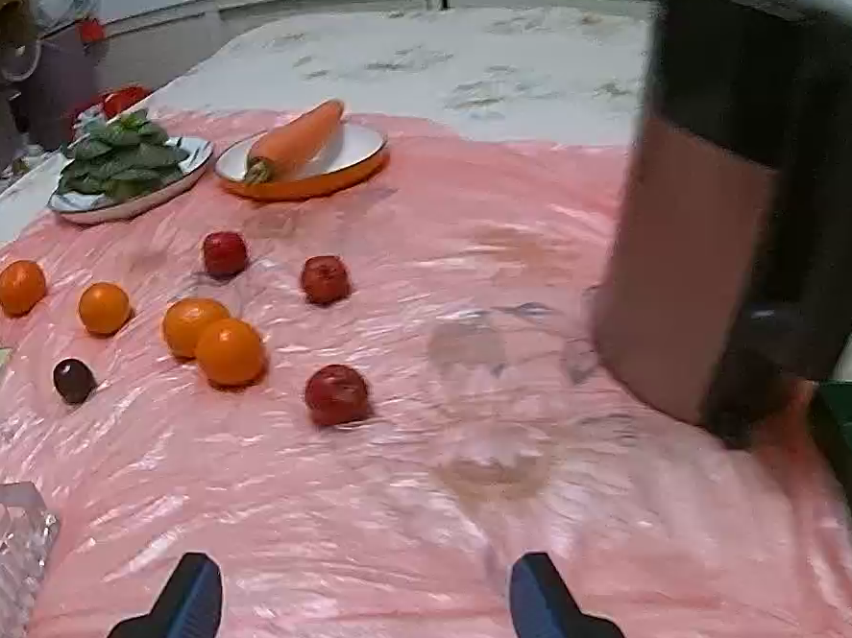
Q1. Is the red fruit at (336, 394) narrow enough to be grasped by fingers that can open only to 1.8 cm? Return a boolean.
A1. False

Q2. Moving the red fruit at (336, 394) horizontally to reach the orange fruit at (187, 317): right or left?
A2. Left.

Q3. To get the dark purple fruit at (75, 382) over to the red fruit at (336, 394), would it have to go right or left in the image?
A3. Right.

